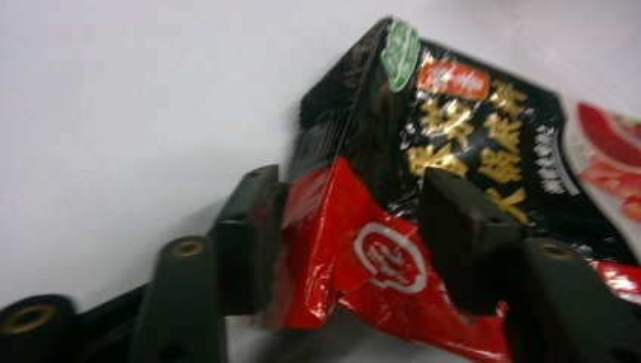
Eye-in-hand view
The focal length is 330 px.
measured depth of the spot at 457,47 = 0.22 m
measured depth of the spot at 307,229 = 0.09 m
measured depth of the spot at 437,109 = 0.14 m
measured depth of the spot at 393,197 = 0.12 m
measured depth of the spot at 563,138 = 0.15 m
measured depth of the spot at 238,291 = 0.07 m
